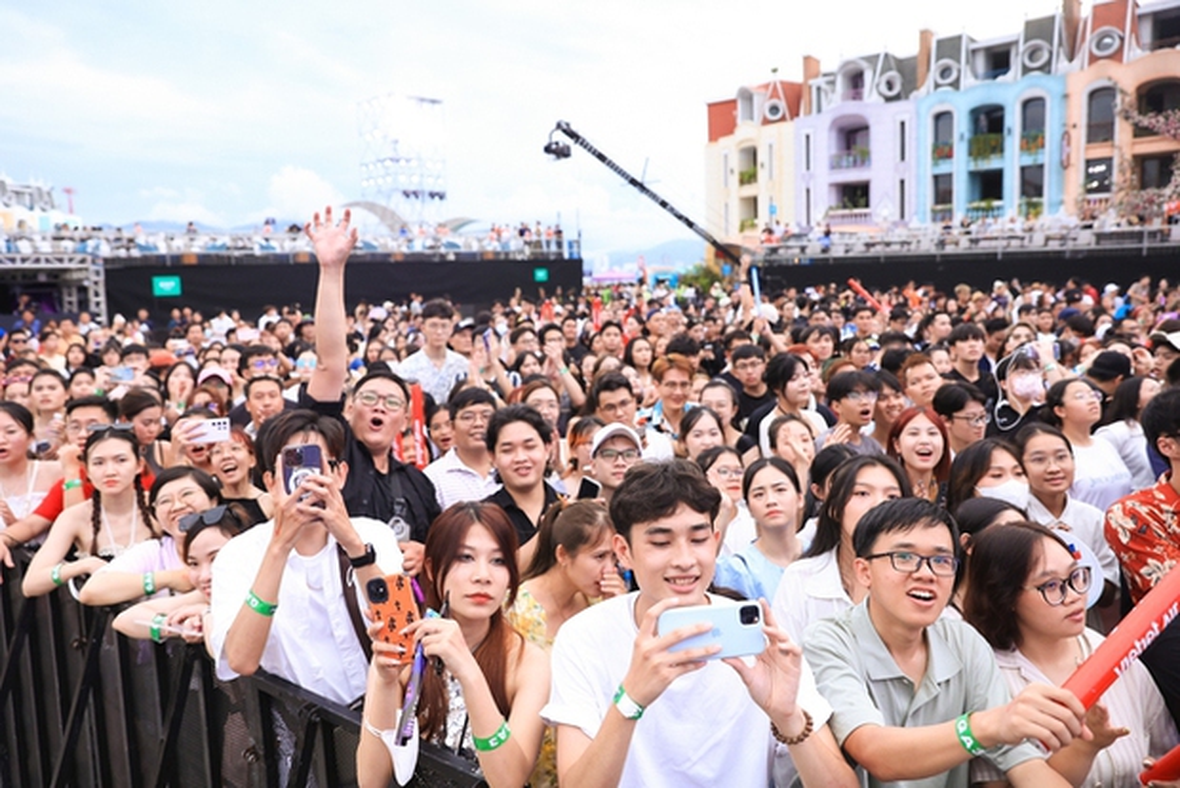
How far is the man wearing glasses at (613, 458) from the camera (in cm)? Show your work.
Opposite edges: (606, 424), (606, 503)
True size ≈ 34.4 cm
Size in pixels = 503 - 424 = 79 px
Focal length ≈ 930 px
Distance from the camera = focal length · true size / size in pixels = 930 · 34.4 / 79 = 405.0 cm
